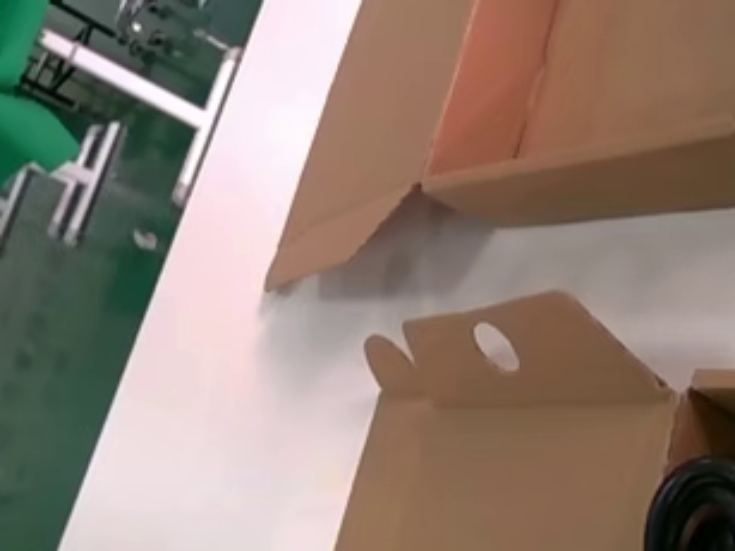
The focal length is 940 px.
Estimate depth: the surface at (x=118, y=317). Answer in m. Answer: The depth is 3.167m.
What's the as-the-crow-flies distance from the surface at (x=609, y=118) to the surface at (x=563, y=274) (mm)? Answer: 81mm
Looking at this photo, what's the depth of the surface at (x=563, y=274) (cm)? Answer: That's 44.0cm.
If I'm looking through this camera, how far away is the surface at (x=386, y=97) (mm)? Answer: The surface at (x=386, y=97) sits about 568mm away.
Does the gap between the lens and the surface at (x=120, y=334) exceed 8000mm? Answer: no
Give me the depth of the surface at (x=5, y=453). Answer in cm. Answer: Looks like 360.2cm.
